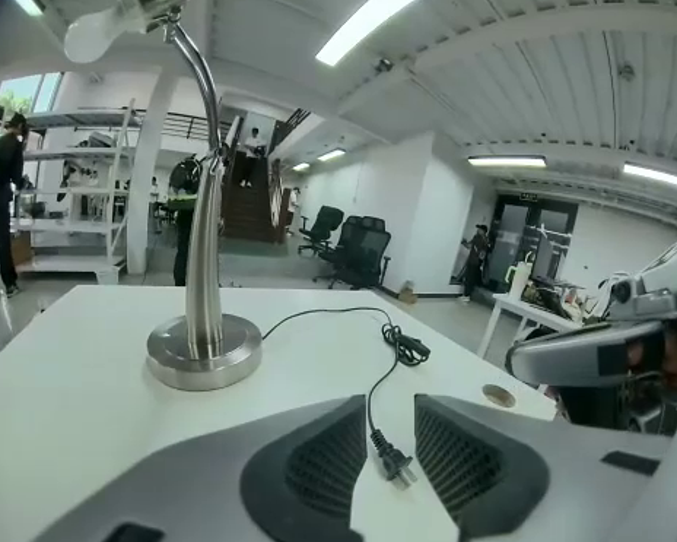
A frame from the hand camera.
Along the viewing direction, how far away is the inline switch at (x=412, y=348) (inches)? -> Estimated at 13 in.
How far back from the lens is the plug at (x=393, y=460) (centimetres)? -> Maybe 15 cm.
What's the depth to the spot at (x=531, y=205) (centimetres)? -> 340 cm, roughly.
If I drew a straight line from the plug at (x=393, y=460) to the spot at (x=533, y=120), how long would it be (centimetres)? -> I get 345 cm.
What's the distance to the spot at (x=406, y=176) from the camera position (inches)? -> It's roughly 134 in from the lens.
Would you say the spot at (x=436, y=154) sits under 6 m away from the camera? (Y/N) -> Y.
